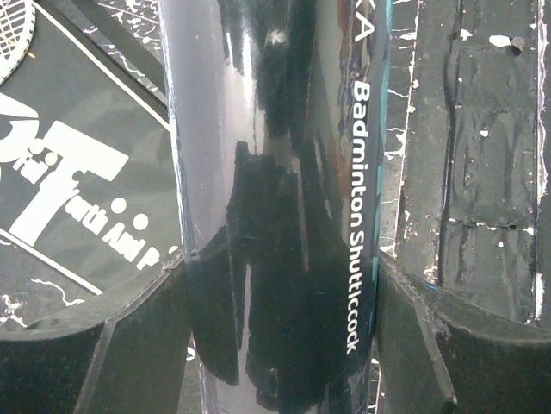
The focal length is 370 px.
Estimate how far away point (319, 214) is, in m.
0.097
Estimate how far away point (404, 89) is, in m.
0.315
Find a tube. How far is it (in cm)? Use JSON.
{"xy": [275, 64], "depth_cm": 8.6}
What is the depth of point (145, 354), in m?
0.087
